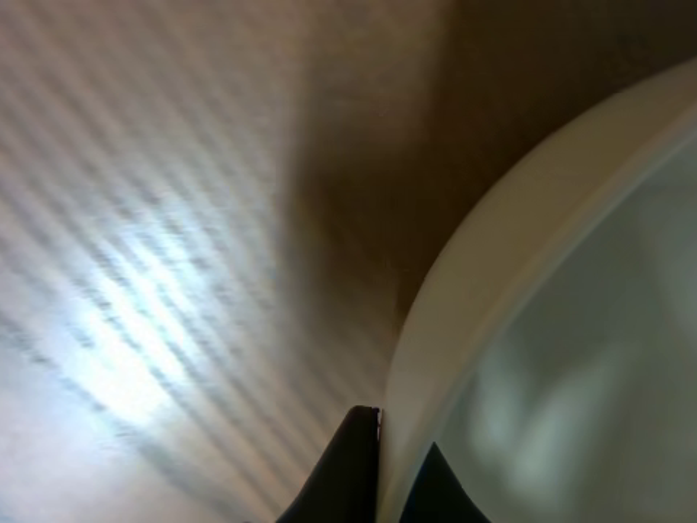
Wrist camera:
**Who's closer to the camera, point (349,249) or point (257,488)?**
Point (349,249).

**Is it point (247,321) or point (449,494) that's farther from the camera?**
Point (247,321).

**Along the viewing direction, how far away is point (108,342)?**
~111 mm.

